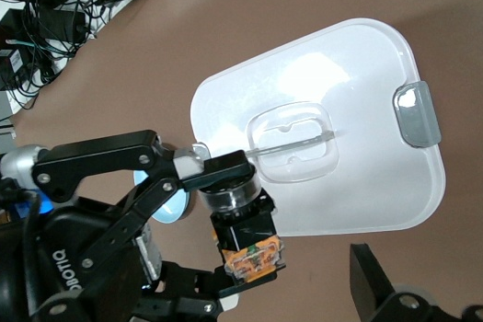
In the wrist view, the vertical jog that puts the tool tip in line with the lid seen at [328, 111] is 42mm up.
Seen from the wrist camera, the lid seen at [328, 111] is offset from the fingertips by 84mm to the right.
